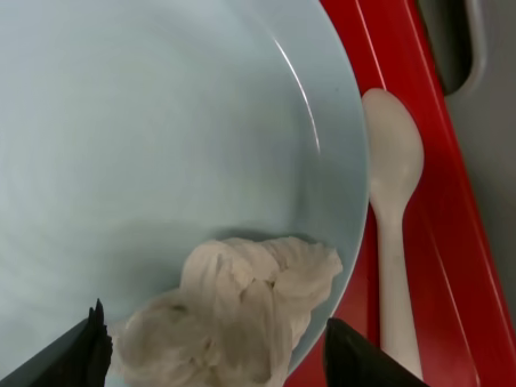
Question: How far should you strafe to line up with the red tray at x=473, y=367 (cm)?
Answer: 12.5 cm to the right

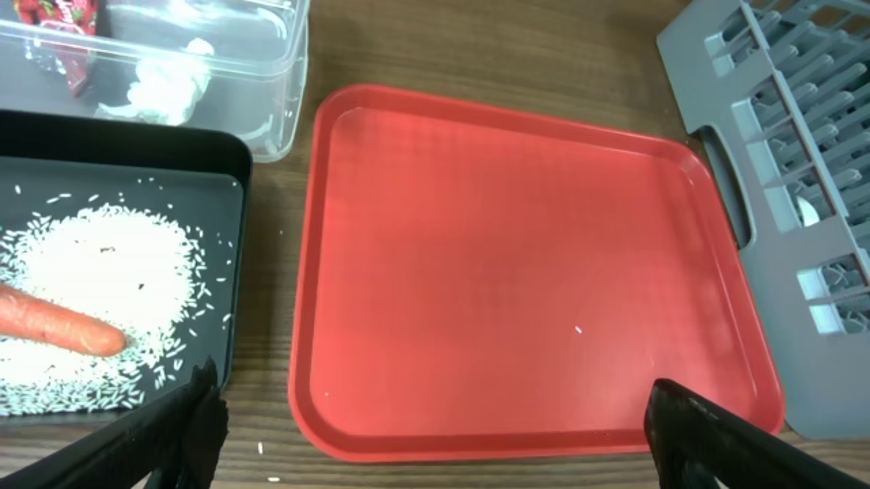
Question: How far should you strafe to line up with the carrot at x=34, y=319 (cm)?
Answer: 22.5 cm to the left

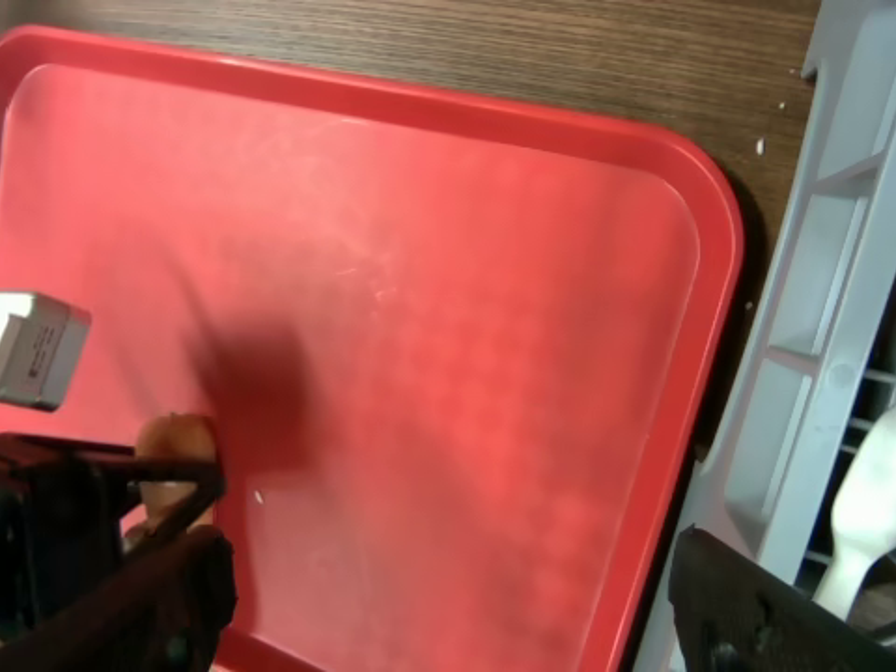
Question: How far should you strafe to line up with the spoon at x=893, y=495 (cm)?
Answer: 13.4 cm to the right

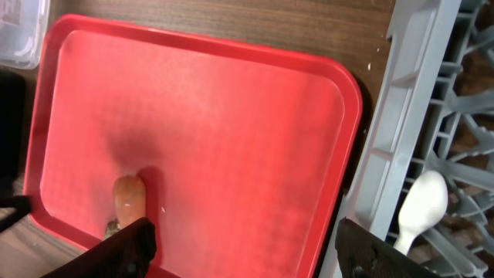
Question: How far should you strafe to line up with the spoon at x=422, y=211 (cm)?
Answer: 13.2 cm to the right

